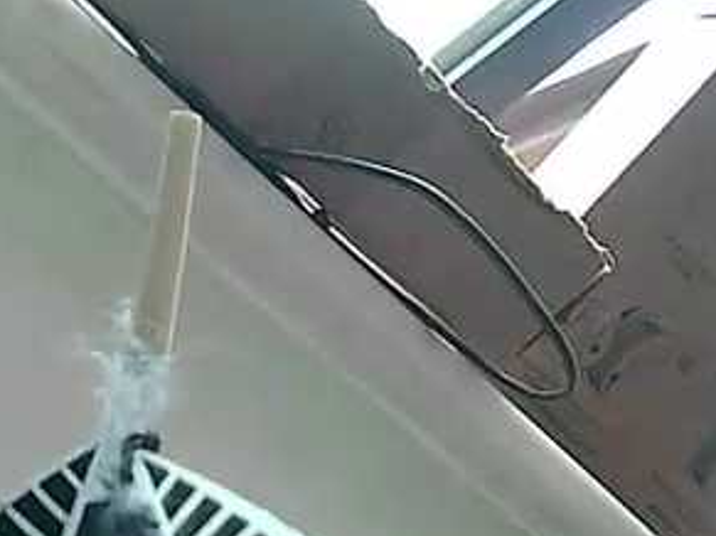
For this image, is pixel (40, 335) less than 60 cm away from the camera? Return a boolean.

True

